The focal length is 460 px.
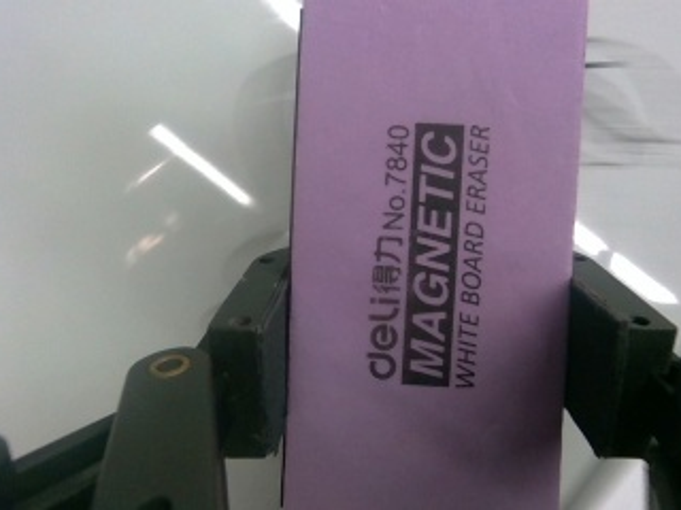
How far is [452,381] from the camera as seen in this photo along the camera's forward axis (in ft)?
0.278

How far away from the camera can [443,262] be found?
3.26 inches

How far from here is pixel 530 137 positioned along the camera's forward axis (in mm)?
80

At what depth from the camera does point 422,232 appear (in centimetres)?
8.3

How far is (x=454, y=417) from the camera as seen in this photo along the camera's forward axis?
0.280 feet

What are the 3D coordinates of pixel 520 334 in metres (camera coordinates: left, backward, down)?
(-0.033, -0.083, 0.015)

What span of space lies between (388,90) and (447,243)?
0.029 metres

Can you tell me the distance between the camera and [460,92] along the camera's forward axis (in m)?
0.080

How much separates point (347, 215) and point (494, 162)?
28 millimetres

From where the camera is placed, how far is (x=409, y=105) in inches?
3.20

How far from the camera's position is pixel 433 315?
0.084 metres

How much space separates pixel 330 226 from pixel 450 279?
2.4 cm

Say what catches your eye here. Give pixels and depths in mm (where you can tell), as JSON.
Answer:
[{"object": "eraser", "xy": [437, 213], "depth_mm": 82}, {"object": "board", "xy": [86, 160]}]

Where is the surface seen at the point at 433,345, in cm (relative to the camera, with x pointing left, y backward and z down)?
(-1.7, -8.5, 1.7)

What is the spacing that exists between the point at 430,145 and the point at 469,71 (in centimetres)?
1.5
